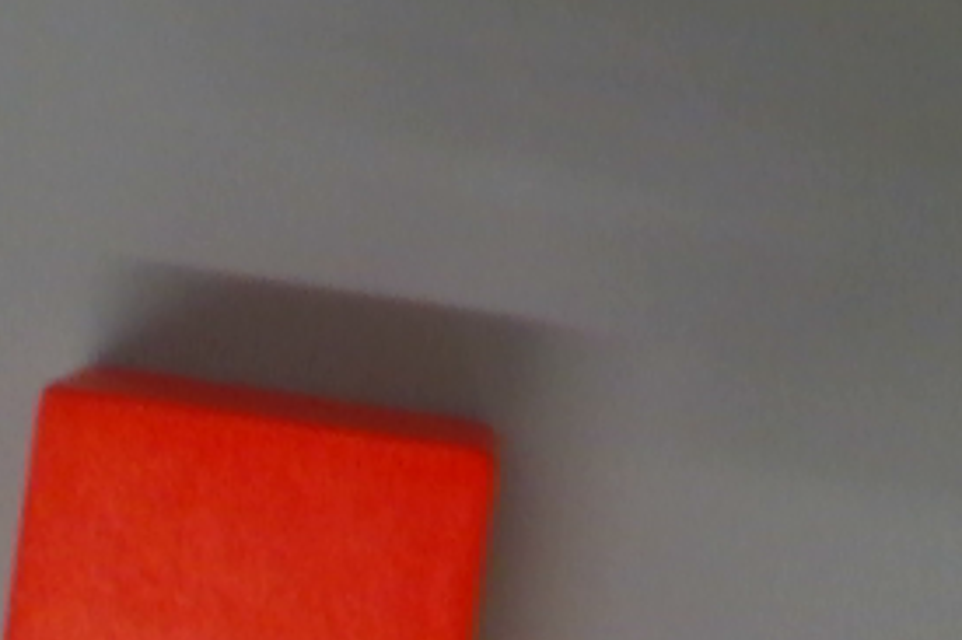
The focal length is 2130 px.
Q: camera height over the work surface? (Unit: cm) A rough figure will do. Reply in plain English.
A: The camera is 22 centimetres above the work surface.
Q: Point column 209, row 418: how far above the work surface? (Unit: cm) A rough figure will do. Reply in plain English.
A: Relative to the work surface, the height of point column 209, row 418 is 2 centimetres.
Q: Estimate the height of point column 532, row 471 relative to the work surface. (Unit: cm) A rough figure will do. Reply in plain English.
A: Relative to the work surface, the height of point column 532, row 471 is 0 centimetres.
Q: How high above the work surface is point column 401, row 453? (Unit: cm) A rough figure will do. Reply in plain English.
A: Relative to the work surface, the height of point column 401, row 453 is 2 centimetres.
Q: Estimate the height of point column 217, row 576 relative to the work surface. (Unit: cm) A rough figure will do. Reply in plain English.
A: Measured up from the work surface, point column 217, row 576 is at 2 centimetres.
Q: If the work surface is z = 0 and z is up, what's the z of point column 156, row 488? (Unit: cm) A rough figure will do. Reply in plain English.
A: Point column 156, row 488 is 2 centimetres above the work surface.
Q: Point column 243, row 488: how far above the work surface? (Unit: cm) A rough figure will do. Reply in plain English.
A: Measured up from the work surface, point column 243, row 488 is at 2 centimetres.
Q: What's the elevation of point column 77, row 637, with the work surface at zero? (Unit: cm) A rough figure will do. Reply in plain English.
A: Measured up from the work surface, point column 77, row 637 is at 2 centimetres.
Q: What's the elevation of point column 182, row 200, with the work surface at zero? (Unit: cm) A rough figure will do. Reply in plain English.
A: Point column 182, row 200 is 0 centimetres above the work surface.
